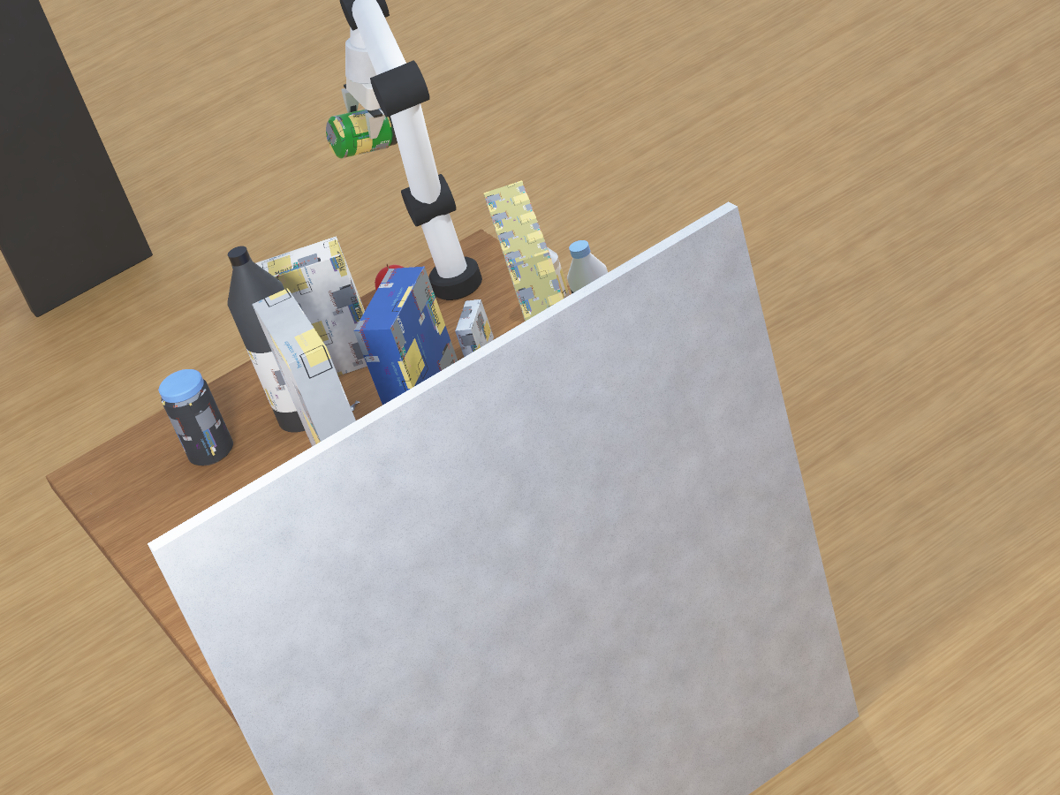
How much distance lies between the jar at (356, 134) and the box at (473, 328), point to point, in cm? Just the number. 72
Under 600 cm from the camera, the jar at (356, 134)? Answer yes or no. Yes.
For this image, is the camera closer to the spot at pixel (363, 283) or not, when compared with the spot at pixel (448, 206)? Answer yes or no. No.
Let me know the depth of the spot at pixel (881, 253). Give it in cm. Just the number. 411
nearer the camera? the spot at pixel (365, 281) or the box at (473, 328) box at (473, 328)
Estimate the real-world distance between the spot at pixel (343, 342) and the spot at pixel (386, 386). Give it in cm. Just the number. 27
